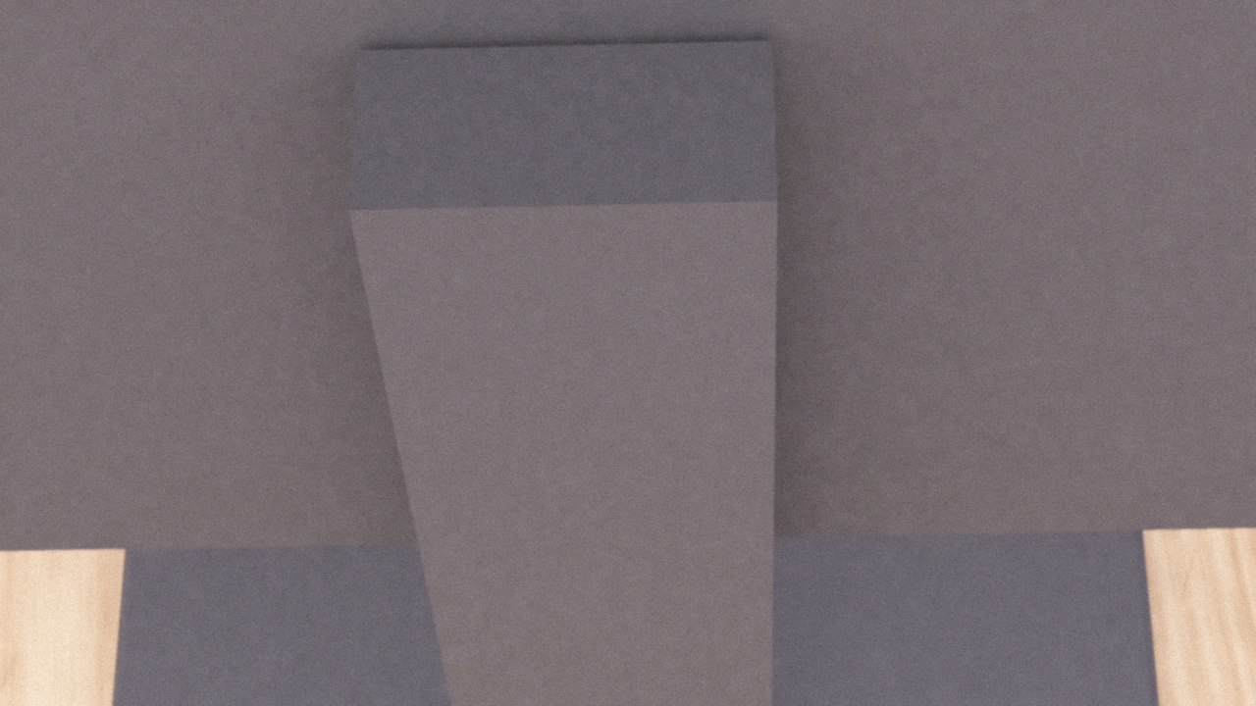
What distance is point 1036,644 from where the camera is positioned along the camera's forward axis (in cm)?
66.9

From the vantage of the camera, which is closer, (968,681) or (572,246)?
(572,246)

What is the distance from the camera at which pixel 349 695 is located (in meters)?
0.67

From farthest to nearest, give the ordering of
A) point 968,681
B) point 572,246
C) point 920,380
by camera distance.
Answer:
1. point 968,681
2. point 920,380
3. point 572,246

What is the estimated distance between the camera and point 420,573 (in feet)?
2.24

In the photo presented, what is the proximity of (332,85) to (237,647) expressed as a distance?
26.7 cm

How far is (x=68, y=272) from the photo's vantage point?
0.47 metres

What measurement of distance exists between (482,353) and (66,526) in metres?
0.13

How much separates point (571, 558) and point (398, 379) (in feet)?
0.20

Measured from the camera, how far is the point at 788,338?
1.610 ft

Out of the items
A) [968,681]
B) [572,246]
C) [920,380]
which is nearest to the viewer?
[572,246]

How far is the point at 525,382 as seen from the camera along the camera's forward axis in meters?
0.45

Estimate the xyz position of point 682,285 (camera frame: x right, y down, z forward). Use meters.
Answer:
(0.007, -0.009, 0.425)

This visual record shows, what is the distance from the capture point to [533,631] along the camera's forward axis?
20.51 inches

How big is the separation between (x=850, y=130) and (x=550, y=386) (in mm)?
55

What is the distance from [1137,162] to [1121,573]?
0.24m

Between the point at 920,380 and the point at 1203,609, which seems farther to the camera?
the point at 1203,609

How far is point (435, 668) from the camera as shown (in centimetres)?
67.1

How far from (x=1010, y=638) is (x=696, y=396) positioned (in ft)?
0.77

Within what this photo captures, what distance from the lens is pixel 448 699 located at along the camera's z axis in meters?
0.67

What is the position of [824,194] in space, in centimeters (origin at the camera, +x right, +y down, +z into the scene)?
(2.8, -2.3, 45.5)

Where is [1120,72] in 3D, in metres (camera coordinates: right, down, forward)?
(0.066, -0.038, 0.428)
